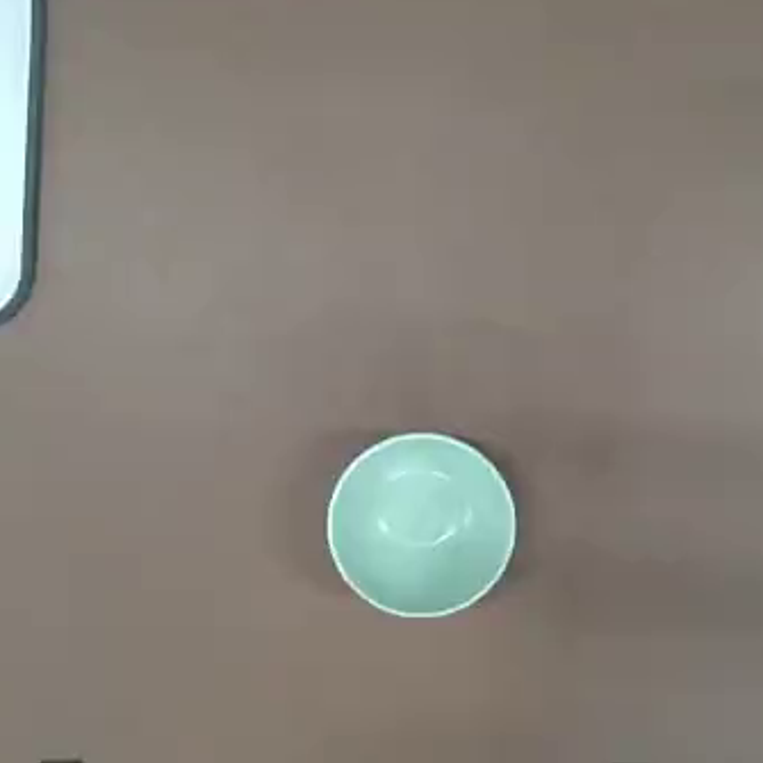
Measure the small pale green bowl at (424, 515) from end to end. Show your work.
Physical span ≈ 12.2 cm
Edge pixels: (329, 524), (515, 524)
Span in pixels = 515 - 329 = 186 px
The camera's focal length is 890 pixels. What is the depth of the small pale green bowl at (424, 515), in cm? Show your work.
Distance from the camera = focal length × physical span / span in pixels = 890 × 12.2 / 186 = 58.4 cm
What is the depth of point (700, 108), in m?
0.574
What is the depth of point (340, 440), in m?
0.610
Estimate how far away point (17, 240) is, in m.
0.585
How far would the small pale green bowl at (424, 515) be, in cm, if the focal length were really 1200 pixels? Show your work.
Distance from the camera = focal length × physical span / span in pixels = 1200 × 12.2 / 186 = 78.7 cm
